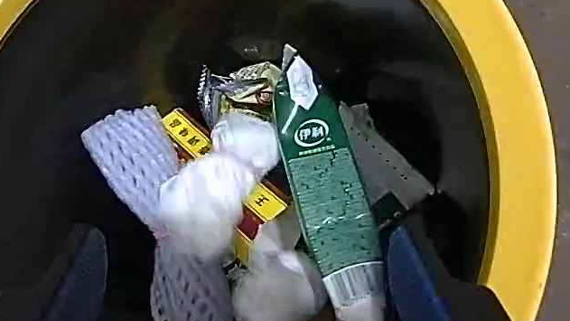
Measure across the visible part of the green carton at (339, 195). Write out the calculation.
Physical size ≈ 3.9 cm
Edges: (293, 208), (365, 188)
Apparent size = √((365 − 293)² + (208 − 188)²) = 75 px
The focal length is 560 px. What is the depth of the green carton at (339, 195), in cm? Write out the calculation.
Depth = focal length × physical size ÷ apparent size = 560 × 3.9 ÷ 75 = 29.1 cm
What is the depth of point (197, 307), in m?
0.32
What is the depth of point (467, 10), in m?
0.17
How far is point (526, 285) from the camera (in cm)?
13.9
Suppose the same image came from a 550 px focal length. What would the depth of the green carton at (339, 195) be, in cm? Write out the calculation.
Depth = focal length × physical size ÷ apparent size = 550 × 3.9 ÷ 75 = 28.6 cm
